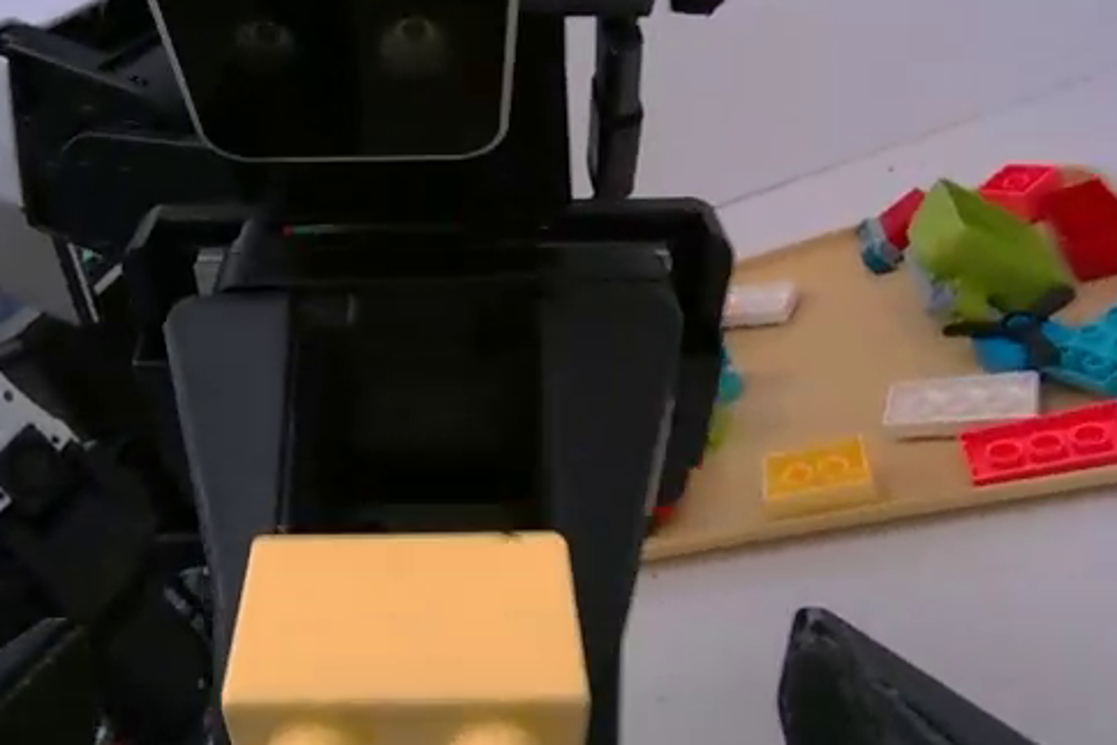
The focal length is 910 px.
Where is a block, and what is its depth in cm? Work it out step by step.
Location: (410, 658)
Edge pixels: (223, 704), (588, 704)
Span in the image = 588 - 223 = 365 px
Physical span ~ 3.2 cm
Distance from the camera = focal length * physical span / span in the image = 910 * 3.2 / 365 = 8.0 cm
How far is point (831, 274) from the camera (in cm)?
59.3
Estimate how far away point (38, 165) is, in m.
0.236
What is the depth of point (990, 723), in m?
0.068
